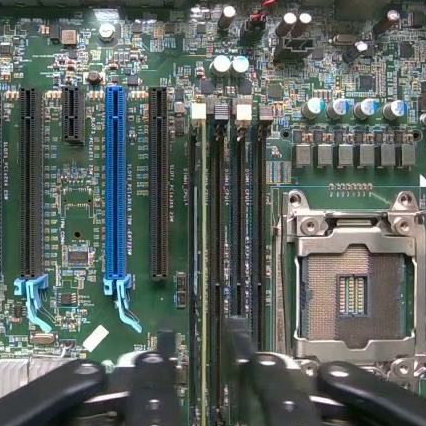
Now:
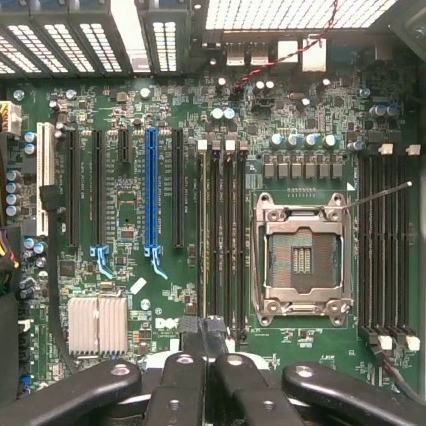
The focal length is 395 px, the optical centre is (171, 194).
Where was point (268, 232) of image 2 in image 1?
[301, 253]
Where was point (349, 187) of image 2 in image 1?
[423, 182]
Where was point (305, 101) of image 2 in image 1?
[361, 45]
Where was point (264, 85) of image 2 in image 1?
[296, 19]
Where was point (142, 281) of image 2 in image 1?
[102, 331]
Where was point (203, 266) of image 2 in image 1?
[199, 308]
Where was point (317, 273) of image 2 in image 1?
[376, 316]
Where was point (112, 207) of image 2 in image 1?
[54, 213]
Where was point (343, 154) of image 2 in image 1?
[414, 131]
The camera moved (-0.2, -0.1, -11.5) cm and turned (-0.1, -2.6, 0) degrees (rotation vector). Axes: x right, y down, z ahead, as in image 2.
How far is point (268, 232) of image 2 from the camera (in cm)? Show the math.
Match in image 1: (301, 253)
Lens distortion: small
With the camera's turn undone = (301, 253) rotated by (0.1, 2.6, 0) degrees = (321, 253)
Disparity in x = 321 - 268 = 53 px
Pixels from centre = 321 - 171 = 150 px
Depth = (focal length · move right - pixels from centre · move ahead) / disparity = (395 · (-0.2) - 150 · (-11.5)) / 53 = (-79 - (-1725)) / 53 = 1646 / 53 = 31.1 cm
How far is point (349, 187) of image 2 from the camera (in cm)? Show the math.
Match in image 1: (423, 182)
Lens distortion: small
With the camera's turn undone = (423, 182) rotated by (0.1, 2.6, 0) degrees = (449, 181)
Disparity in x = 449 - 349 = 100 px
Pixels from centre = 449 - 171 = 278 px
Depth = (focal length · move right - pixels from centre · move ahead) / disparity = (395 · (-0.2) - 278 · (-11.5)) / 100 = (-79 - (-3197)) / 100 = 3118 / 100 = 31.2 cm
